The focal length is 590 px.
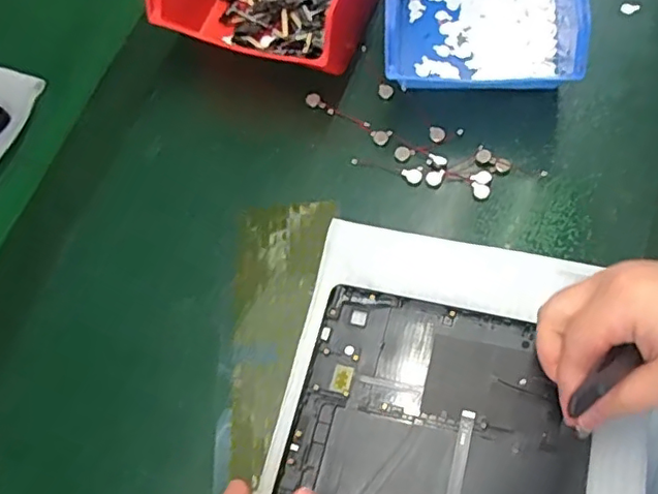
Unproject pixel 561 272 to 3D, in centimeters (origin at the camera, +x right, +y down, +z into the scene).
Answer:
(13.5, 1.4, 32.7)

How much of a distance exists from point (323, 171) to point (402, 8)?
14.2cm

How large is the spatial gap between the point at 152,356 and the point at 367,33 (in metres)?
0.256

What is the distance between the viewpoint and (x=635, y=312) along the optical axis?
236 mm

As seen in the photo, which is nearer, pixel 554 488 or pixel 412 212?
pixel 554 488

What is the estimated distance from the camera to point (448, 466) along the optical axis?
29.1 centimetres

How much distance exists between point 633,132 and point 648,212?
6.1 cm

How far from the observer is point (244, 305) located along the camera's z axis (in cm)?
34.9

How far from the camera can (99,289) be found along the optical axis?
363 millimetres

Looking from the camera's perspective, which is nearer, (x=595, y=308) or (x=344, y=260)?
(x=595, y=308)

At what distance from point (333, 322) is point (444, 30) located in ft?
0.747

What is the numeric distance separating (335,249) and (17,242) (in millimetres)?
192

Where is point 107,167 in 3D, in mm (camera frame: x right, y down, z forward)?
(-135, -47, 405)

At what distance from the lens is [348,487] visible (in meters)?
0.296

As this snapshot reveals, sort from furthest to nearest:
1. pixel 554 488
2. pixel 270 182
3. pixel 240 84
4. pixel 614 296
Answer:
pixel 240 84 → pixel 270 182 → pixel 554 488 → pixel 614 296

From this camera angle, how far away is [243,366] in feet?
1.096

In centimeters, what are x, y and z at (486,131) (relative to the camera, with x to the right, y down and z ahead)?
(10.3, -7.5, 38.4)

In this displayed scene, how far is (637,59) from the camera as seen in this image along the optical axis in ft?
1.296

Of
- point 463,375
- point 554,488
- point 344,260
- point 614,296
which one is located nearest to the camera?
point 614,296

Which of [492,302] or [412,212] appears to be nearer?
[492,302]

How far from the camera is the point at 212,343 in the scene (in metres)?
0.342

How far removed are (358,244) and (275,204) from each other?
60mm

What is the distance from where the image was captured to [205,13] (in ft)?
1.515
